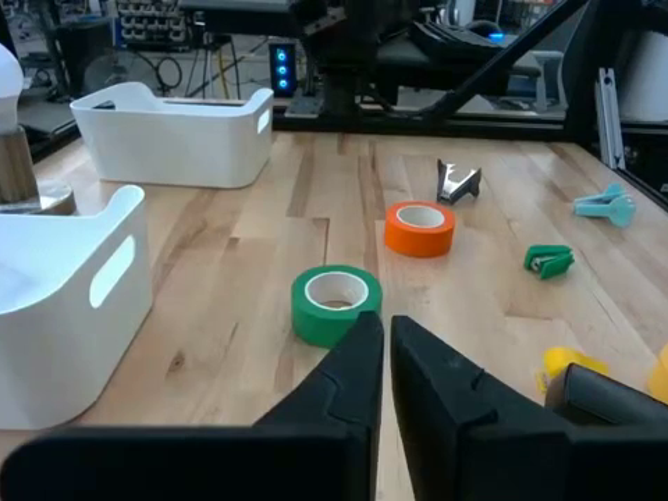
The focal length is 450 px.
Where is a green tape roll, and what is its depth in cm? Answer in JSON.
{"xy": [336, 291], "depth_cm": 32.1}
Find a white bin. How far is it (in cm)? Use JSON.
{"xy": [49, 270], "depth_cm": 31.7}
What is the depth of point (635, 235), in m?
0.440
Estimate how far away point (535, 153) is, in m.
0.636
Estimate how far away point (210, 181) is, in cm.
48.8
